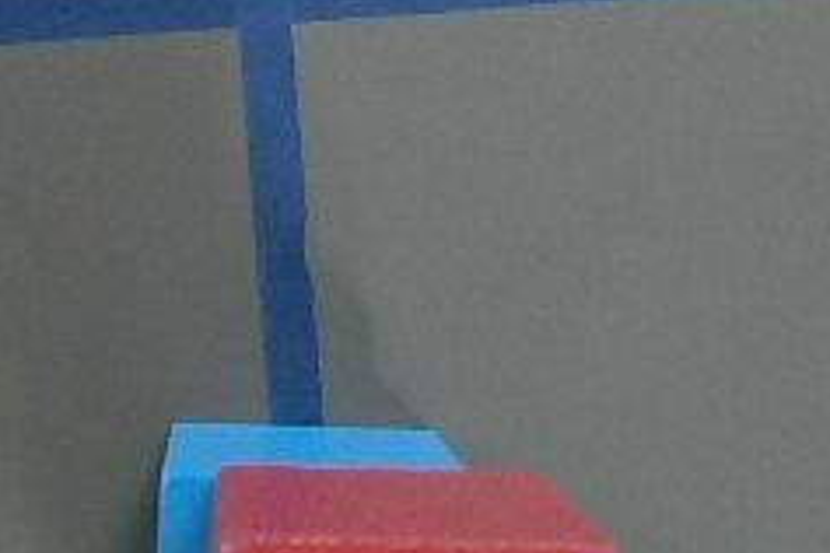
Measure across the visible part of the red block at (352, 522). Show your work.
Physical size ≈ 5.1 cm
Endpoints: (215, 520), (596, 527)
Apparent size = √((596 − 215)² + (527 − 520)²) = 381 px
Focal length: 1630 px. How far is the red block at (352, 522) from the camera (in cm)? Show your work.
Depth = focal length × physical size / apparent size = 1630 × 5.1 / 381 = 21.8 cm
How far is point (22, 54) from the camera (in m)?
0.299
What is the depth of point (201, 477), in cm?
26.4
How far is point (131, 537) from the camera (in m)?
0.296
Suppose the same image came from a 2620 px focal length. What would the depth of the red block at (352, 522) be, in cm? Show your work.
Depth = focal length × physical size / apparent size = 2620 × 5.1 / 381 = 35.1 cm
